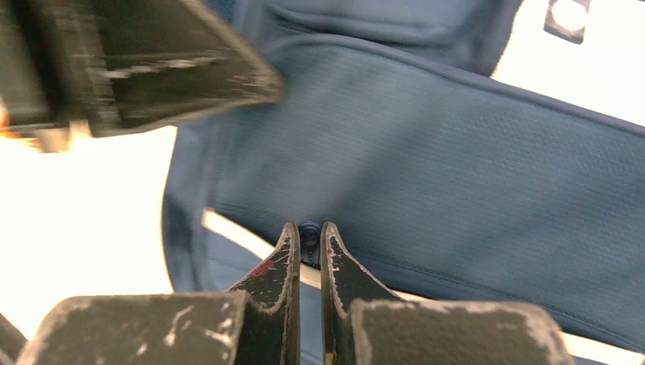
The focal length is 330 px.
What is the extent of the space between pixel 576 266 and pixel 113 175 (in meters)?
0.328

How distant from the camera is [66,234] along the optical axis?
0.903 feet

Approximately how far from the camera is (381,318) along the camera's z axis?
0.107ft

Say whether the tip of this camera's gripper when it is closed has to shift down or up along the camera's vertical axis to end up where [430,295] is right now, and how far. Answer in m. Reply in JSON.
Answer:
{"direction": "down", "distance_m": 0.038}

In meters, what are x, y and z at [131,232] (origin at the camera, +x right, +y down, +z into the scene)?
(-0.159, 0.040, 0.272)

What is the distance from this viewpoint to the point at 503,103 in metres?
0.157

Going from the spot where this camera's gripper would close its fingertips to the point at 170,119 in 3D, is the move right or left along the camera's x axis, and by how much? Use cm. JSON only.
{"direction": "left", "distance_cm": 5.9}

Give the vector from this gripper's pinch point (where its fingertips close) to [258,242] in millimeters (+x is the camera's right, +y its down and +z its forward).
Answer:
(-32, 12, 33)

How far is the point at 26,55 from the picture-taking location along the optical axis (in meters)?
0.092

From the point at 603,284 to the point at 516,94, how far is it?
0.101 metres

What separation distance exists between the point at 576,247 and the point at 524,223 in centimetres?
2.7

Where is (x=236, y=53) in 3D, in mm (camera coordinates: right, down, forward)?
(-37, -57, 141)

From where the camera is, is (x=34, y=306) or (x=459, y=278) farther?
(x=34, y=306)

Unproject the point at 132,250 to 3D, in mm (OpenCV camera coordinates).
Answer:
(-157, 54, 270)

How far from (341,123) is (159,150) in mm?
183

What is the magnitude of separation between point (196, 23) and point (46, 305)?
0.282 m

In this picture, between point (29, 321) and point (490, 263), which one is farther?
point (29, 321)

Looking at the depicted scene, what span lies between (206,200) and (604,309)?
21.5 cm

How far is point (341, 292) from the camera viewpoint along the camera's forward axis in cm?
7.6

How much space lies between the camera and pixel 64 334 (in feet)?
0.102

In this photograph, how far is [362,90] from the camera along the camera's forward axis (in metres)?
0.165

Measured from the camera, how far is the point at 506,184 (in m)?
0.159

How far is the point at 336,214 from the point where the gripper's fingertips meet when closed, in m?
0.027

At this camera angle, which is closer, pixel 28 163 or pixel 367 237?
pixel 367 237

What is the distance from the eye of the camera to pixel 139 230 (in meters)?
0.272
